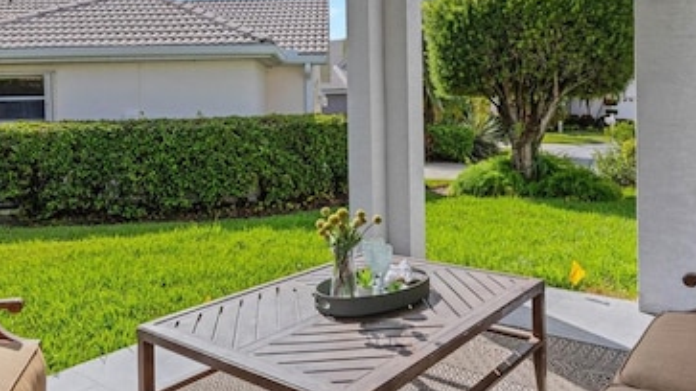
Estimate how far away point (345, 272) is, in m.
2.480
